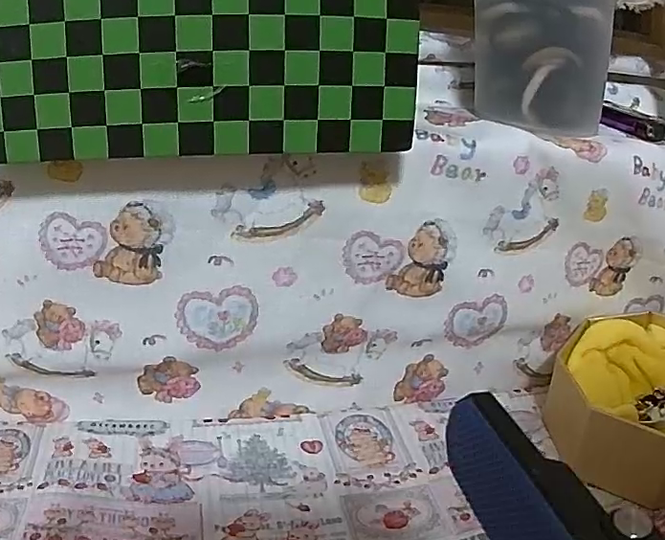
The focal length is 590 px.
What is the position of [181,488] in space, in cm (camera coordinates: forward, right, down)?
(23.7, -6.1, 9.6)

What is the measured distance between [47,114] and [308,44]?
9.9 cm

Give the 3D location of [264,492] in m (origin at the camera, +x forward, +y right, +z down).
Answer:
(0.241, -0.026, 0.096)

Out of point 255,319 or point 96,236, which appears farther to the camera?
point 255,319

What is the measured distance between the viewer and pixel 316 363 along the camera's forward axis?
288 mm

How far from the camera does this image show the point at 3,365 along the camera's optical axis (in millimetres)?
239

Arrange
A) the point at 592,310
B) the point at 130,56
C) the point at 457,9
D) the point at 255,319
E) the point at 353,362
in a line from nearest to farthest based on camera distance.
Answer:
the point at 130,56
the point at 255,319
the point at 353,362
the point at 592,310
the point at 457,9

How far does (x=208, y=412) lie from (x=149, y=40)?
0.588ft

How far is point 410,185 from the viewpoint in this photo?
26.0 cm

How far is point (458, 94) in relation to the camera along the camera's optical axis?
0.359 meters

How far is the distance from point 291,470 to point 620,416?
153 mm

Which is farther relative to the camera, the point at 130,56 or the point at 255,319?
the point at 255,319

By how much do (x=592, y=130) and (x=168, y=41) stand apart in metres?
0.236

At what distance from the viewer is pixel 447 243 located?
27.6 centimetres

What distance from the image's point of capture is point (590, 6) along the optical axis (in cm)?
26.9

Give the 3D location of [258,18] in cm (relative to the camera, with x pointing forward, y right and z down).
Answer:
(19.4, -2.3, -8.9)

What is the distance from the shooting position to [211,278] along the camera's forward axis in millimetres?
251

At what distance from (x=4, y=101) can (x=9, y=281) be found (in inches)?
3.30

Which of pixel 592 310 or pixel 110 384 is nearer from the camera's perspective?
pixel 110 384

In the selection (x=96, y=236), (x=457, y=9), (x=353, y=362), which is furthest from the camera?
(x=457, y=9)

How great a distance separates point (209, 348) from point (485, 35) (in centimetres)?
21.9

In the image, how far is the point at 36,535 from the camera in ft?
0.623

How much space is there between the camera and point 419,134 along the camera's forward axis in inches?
10.27
